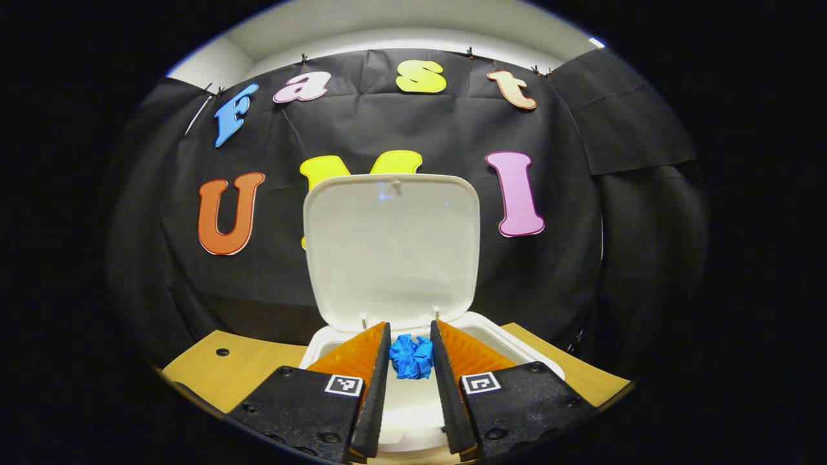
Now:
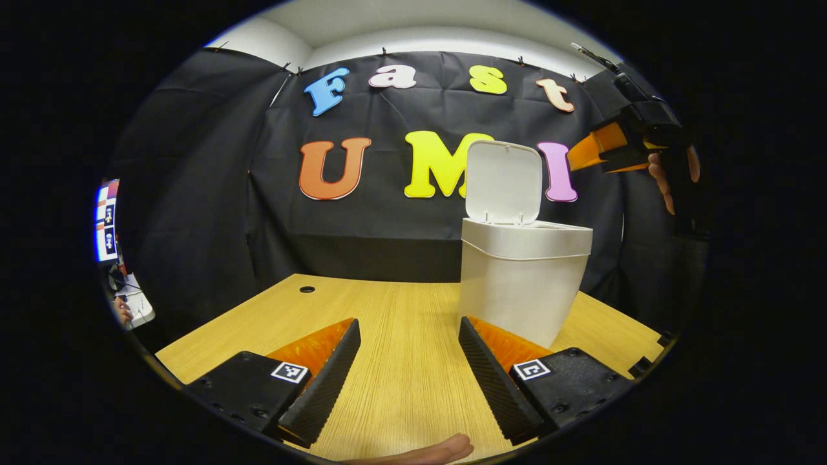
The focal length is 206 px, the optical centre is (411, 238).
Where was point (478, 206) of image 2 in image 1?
[340, 304]
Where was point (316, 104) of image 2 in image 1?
[219, 132]
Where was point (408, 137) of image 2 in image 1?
[303, 167]
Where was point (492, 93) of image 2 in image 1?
[425, 92]
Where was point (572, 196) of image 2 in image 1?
[537, 226]
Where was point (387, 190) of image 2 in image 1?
[283, 242]
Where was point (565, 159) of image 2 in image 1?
[526, 175]
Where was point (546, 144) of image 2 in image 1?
[499, 156]
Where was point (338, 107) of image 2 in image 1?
[238, 134]
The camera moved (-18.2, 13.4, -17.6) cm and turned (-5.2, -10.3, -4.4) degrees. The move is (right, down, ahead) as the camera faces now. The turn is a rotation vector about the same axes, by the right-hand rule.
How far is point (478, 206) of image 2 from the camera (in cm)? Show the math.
Same point in image 1: (340, 304)
Lens distortion: too large to triangulate
Estimated depth ≈ 40.2 cm
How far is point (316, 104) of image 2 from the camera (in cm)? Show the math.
Same point in image 1: (219, 132)
Lens distortion: too large to triangulate
Estimated depth ≈ 66.7 cm
